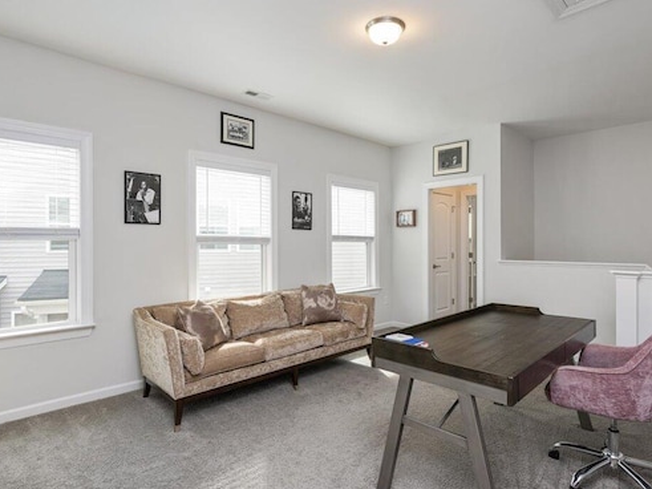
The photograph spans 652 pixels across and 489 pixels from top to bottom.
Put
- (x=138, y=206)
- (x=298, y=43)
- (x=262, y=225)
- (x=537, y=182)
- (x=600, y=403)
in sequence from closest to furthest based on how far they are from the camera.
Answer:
(x=600, y=403), (x=298, y=43), (x=138, y=206), (x=262, y=225), (x=537, y=182)

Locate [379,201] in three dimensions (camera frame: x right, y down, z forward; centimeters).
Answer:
(79, -64, 591)

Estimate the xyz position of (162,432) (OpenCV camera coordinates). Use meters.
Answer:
(-1.12, 1.29, 2.80)

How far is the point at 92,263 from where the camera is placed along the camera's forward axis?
3.30m

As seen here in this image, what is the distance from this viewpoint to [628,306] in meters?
3.07

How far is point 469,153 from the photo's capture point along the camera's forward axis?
5.17m

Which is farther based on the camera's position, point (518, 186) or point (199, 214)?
point (518, 186)

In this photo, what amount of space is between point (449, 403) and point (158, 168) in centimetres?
325

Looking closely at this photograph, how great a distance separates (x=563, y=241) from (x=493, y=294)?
1.40 m

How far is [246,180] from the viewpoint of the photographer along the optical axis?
436 centimetres

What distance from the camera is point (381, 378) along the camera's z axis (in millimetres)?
3831

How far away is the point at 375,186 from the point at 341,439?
12.7 ft

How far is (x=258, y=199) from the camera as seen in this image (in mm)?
4454

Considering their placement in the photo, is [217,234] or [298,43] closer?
[298,43]

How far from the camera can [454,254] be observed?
21.2ft

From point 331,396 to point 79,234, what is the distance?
2449mm

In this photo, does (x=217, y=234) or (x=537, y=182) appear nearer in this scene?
(x=217, y=234)

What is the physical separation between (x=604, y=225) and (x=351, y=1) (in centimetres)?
450

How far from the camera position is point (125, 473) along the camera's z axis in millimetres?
2311

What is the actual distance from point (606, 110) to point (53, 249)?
557 centimetres

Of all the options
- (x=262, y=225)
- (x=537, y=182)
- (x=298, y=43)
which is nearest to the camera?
(x=298, y=43)

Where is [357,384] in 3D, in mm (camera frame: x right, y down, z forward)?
(295, 1282, 3671)

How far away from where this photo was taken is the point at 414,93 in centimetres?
392
